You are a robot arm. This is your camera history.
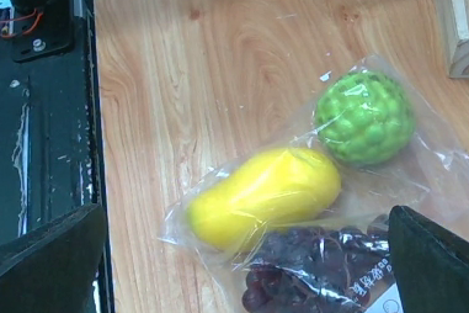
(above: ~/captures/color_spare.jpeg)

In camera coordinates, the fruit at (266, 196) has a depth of 0.347 m.
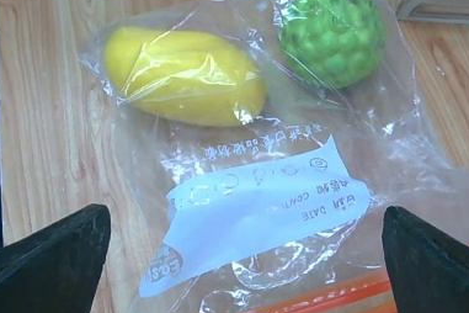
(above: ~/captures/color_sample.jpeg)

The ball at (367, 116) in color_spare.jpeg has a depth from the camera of 0.354 m.
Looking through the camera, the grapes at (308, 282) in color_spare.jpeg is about 0.298 m away.
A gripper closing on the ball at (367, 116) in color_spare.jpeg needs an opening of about 0.073 m.
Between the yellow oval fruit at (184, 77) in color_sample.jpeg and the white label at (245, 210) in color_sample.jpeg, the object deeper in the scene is the yellow oval fruit.
